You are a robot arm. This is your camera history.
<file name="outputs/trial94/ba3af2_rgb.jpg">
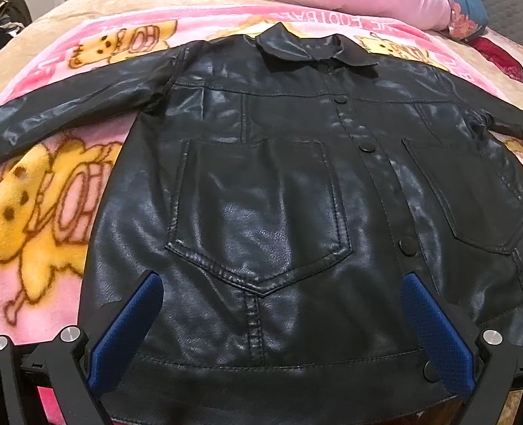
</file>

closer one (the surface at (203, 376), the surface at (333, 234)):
The surface at (203, 376)
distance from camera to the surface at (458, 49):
74.0 centimetres
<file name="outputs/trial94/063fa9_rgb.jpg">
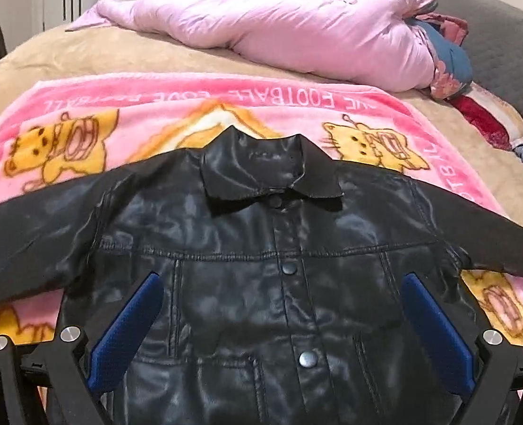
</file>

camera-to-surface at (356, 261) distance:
33.2 centimetres
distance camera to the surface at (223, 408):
19.5 centimetres
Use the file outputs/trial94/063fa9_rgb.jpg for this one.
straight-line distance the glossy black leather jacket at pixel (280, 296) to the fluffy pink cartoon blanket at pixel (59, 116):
50.8 centimetres
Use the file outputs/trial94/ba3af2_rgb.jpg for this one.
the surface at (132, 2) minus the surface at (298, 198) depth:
57.8 centimetres
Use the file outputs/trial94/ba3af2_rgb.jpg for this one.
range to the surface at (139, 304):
9.6 centimetres
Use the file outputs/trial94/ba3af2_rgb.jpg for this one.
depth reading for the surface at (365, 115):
32.5 centimetres
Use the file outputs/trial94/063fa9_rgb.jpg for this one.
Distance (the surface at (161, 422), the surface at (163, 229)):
20.8 centimetres
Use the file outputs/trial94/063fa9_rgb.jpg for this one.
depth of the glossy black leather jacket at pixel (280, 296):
29.0 centimetres
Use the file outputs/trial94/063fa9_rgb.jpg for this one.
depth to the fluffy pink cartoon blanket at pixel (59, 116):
43.5 centimetres
